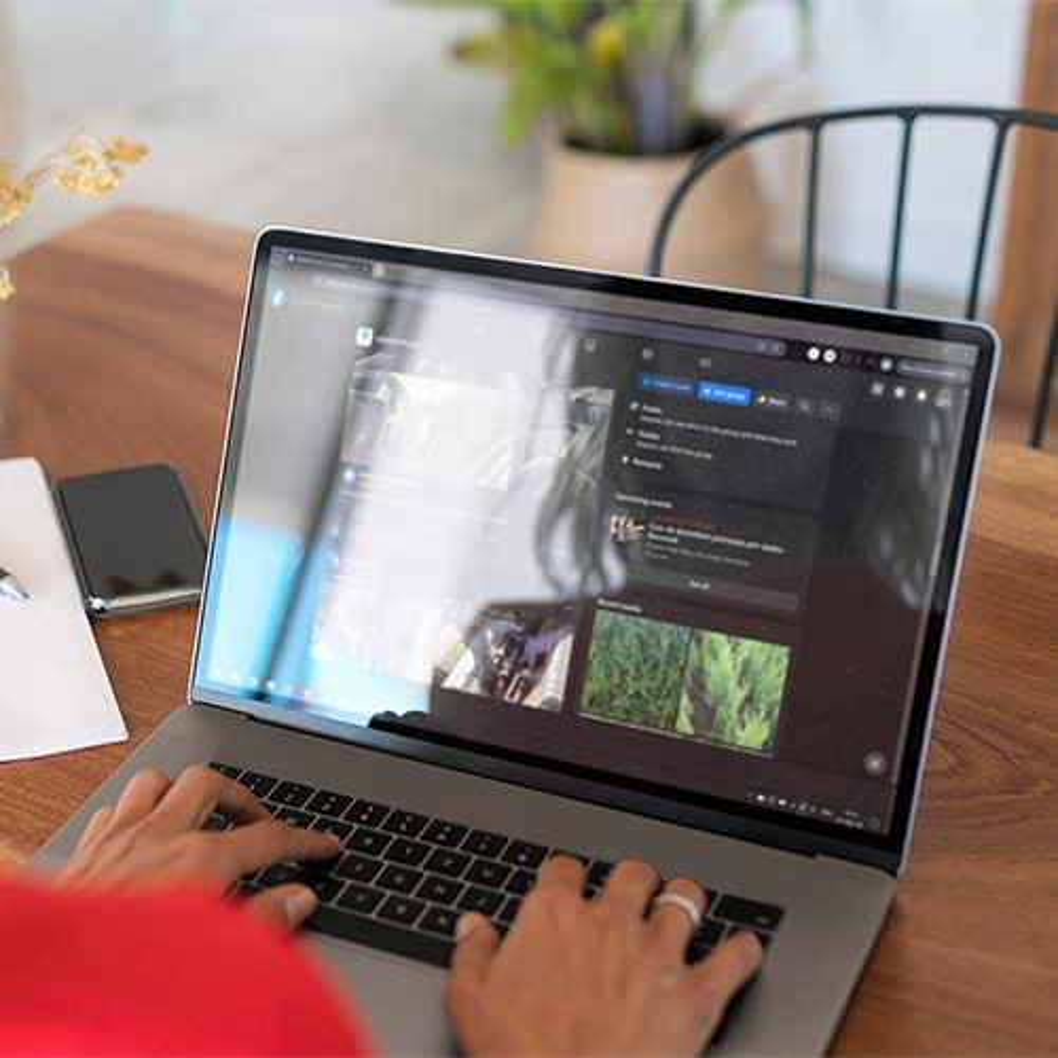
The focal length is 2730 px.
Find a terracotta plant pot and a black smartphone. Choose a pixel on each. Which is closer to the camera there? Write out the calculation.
Terracotta plant pot: pixel (631, 212), depth: about 310.3 cm
Black smartphone: pixel (132, 538), depth: about 150.9 cm
Comparison: 150.9 < 310.3
Answer: black smartphone
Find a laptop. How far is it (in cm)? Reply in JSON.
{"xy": [580, 602], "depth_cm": 129.0}
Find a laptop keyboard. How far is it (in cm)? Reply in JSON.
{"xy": [430, 872], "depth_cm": 124.1}
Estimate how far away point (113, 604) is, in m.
1.45
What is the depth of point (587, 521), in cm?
129.1
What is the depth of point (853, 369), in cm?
125.3
